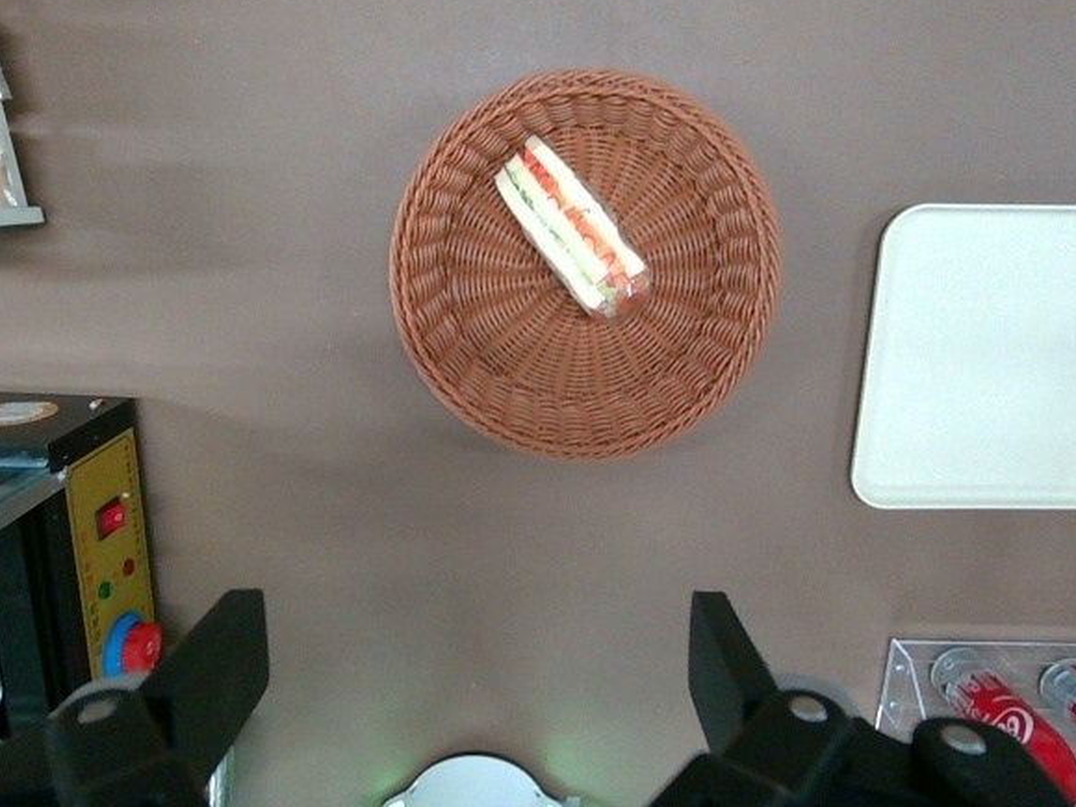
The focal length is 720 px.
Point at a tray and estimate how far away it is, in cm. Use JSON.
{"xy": [999, 362], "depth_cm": 61.5}
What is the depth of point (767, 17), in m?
0.546
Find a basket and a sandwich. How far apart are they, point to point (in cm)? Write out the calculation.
Basket: pixel (477, 344), depth ≈ 59.8 cm
Sandwich: pixel (572, 229), depth ≈ 48.6 cm
Gap across the image ≈ 10.3 cm
Depth gap = 59.8 − 48.6 = 11.2 cm
Straight-line distance = √(gap across the image² + depth gap²) = √(10.3² + 11.2²) = 15.2 cm
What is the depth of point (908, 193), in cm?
58.1
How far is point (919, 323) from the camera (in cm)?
60.6
